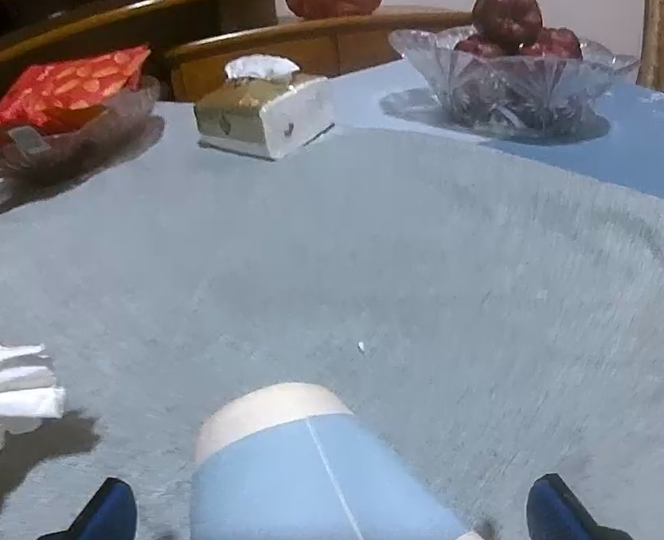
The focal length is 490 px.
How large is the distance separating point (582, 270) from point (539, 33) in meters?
0.323

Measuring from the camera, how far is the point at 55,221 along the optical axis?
0.398 m

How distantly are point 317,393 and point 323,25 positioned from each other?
1.162m

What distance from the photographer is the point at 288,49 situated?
1.101m

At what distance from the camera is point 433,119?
0.510m

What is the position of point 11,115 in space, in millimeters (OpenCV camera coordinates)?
(-339, -180, 427)

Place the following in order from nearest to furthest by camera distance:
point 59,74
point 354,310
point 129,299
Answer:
point 354,310 → point 129,299 → point 59,74

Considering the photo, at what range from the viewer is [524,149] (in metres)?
0.421

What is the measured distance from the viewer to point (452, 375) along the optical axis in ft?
0.632

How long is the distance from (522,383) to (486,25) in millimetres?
409

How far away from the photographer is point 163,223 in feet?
1.149

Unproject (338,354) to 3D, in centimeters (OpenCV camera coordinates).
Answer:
(0.3, 3.7, 21.1)

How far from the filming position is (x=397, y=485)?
10.9 cm

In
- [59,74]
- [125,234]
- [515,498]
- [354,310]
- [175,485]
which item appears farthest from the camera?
[59,74]

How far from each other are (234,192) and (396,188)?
0.127 meters

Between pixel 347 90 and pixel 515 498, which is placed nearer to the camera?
pixel 515 498

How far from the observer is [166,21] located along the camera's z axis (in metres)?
0.998

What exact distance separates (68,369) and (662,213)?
1.158 ft

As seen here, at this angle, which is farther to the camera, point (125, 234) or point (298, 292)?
point (125, 234)

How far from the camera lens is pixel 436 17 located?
3.836 ft

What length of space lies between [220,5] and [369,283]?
104.8 cm

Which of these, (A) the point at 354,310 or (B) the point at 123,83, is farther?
(B) the point at 123,83

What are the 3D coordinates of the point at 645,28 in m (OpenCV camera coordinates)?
(1.470, -1.222, 1.787)
